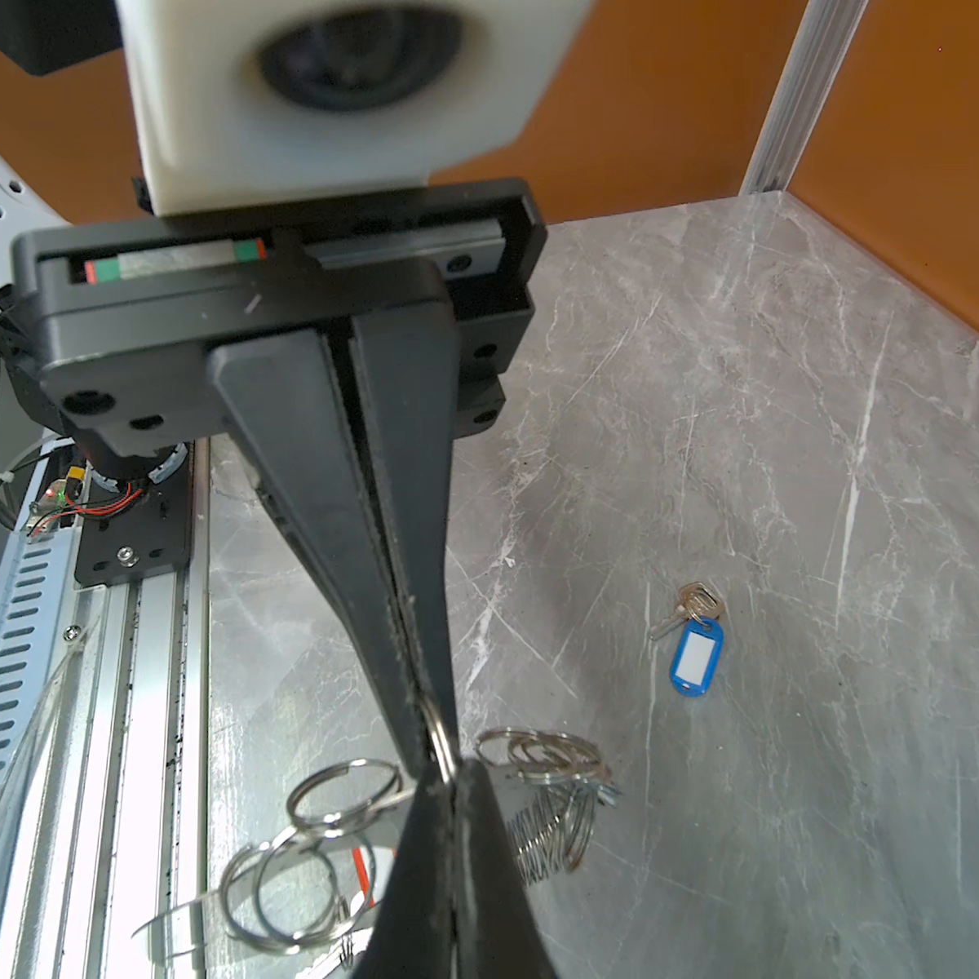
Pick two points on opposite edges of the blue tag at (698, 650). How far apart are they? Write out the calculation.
Actual span ≈ 4.6 cm
Endpoints: (685, 694), (709, 619)
Span in pixels = √((709 − 685)² + (694 − 619)²) = 79 px
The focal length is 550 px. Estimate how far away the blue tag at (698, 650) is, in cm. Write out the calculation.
Depth = focal length × actual span / span in pixels = 550 × 4.6 / 79 = 32.0 cm
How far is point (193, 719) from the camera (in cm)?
31.2
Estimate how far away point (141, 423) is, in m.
0.121
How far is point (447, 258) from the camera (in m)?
0.116
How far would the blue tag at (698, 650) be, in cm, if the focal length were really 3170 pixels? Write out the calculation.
Depth = focal length × actual span / span in pixels = 3170 × 4.6 / 79 = 184.6 cm
